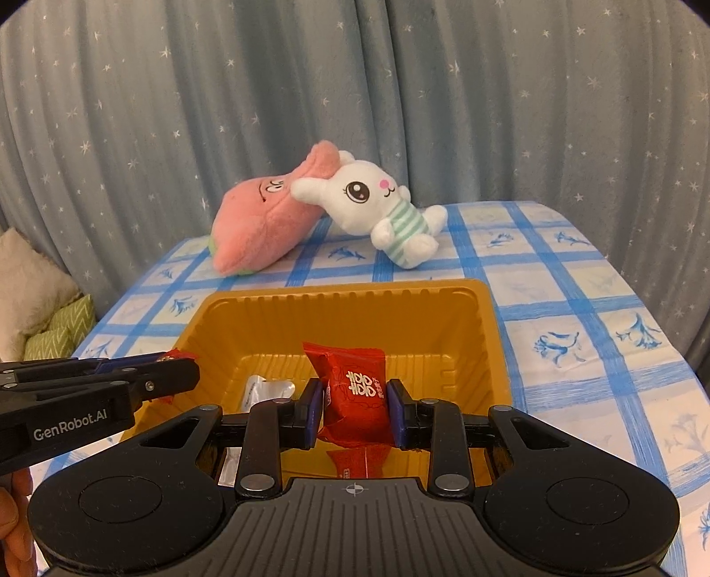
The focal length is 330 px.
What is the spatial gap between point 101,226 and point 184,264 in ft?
1.359

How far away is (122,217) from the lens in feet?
2.327

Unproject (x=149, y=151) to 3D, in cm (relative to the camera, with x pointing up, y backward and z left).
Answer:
(36.0, -59.9, 47.2)

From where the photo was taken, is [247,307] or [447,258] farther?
[447,258]

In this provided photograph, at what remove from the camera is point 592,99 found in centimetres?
43.1

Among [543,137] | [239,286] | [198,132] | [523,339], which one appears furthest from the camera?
[198,132]

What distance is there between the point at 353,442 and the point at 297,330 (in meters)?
0.200

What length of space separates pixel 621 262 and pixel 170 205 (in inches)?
47.28

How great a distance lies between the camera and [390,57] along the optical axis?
1.501ft

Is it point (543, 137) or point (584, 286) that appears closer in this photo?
point (584, 286)

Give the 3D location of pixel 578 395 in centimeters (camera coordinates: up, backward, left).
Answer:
(-7.5, -23.0, -19.2)

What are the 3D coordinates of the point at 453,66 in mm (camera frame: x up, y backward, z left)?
(395, -423, -164)

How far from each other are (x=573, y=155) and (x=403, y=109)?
0.370 m

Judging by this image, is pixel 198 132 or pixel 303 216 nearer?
pixel 303 216

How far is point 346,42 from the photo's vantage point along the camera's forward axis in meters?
0.422

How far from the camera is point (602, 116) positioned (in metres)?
0.442

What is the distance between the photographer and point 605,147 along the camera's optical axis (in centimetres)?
47.8

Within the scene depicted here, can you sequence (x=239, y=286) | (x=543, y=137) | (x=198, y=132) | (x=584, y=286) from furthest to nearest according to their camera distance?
(x=198, y=132), (x=543, y=137), (x=239, y=286), (x=584, y=286)

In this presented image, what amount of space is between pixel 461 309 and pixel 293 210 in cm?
26.6

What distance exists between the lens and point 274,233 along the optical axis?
0.435 metres

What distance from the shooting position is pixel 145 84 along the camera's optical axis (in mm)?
495

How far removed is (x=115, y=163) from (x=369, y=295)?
0.781m

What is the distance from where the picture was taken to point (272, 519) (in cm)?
4.6
